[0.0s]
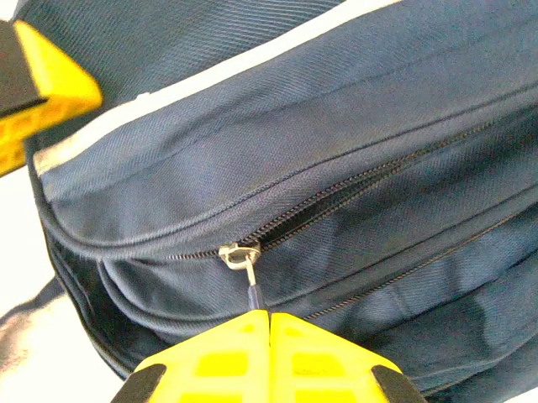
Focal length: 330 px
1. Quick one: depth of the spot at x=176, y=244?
roughly 4.8 inches
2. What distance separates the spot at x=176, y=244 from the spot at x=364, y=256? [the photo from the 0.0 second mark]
roughly 3.1 inches
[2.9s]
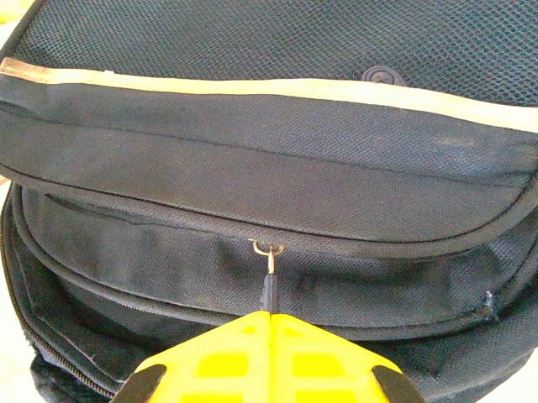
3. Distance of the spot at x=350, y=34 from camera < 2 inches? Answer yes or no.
no
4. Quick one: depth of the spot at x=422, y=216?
roughly 4.3 inches
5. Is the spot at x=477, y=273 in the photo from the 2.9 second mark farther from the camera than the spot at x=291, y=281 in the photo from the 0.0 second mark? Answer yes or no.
no
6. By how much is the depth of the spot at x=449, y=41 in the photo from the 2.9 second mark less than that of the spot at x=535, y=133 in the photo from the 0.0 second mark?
0.9 inches
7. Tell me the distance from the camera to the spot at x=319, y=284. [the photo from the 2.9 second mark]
roughly 4.9 inches
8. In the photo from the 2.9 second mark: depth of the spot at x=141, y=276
roughly 5.4 inches
